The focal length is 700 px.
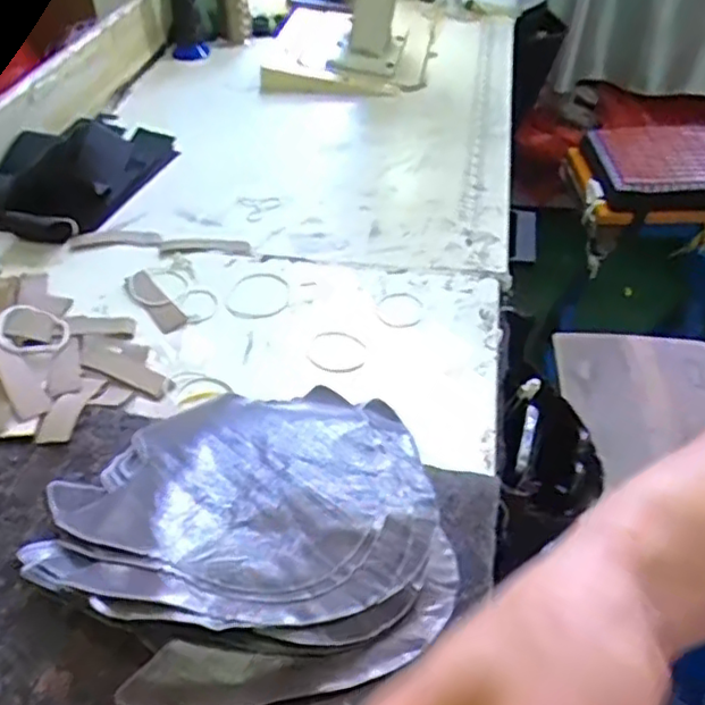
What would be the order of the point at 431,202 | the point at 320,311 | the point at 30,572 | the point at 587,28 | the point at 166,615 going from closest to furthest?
1. the point at 166,615
2. the point at 30,572
3. the point at 320,311
4. the point at 431,202
5. the point at 587,28

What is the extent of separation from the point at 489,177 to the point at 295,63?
0.402m

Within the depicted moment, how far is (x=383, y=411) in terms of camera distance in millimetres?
482

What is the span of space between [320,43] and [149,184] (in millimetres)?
424

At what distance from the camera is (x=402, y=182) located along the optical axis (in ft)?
2.685

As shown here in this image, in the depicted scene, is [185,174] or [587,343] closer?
[185,174]

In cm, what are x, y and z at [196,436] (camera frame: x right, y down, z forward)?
(-9.9, 5.3, 44.4)

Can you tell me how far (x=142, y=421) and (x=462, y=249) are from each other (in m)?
0.372

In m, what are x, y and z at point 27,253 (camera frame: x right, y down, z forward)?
(-0.316, -0.096, 0.682)

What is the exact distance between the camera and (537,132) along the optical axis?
184.9 cm

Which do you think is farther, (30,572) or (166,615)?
(30,572)

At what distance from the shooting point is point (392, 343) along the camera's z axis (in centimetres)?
58.2

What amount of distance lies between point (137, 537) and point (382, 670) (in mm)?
147

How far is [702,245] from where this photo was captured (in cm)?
131.8

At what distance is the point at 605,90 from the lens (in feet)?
6.133

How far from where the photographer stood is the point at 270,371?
55.9 centimetres

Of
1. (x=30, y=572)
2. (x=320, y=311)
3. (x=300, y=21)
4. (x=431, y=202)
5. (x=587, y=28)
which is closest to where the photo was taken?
(x=30, y=572)

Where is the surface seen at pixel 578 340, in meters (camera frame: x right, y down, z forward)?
(0.330, -0.018, 1.034)

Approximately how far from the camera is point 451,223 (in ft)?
2.444

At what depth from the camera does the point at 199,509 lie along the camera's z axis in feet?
1.289

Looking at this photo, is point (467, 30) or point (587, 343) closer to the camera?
point (587, 343)

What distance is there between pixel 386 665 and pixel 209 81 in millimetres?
932

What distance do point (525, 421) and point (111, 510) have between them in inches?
14.30
